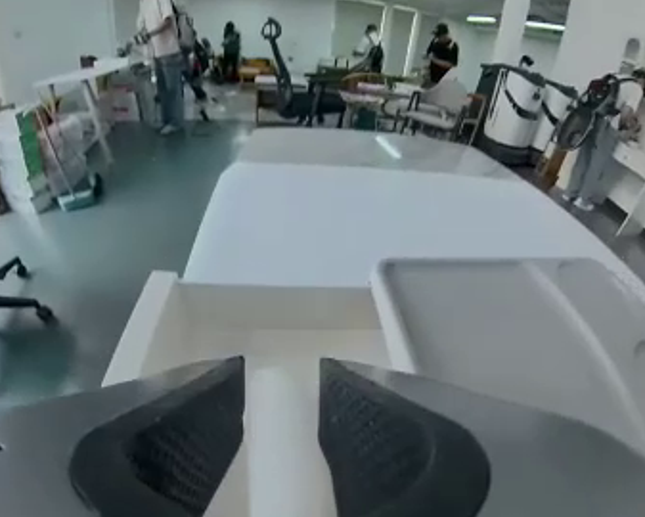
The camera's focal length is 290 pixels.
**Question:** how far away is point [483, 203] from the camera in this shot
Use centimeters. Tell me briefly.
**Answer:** 48.1 cm from the camera.

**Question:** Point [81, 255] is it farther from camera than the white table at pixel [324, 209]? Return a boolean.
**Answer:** true

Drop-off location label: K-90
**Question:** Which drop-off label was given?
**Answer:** K-90

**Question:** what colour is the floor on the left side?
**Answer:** grey-green

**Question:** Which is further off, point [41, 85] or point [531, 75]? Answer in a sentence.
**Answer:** Point [531, 75] is farther.

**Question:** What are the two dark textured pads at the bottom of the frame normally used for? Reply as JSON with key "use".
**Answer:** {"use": "gripping and holding objects"}

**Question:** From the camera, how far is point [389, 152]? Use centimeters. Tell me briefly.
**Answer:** About 62.7 cm from the camera.

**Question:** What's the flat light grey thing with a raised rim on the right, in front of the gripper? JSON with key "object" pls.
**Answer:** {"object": "tray or lid"}

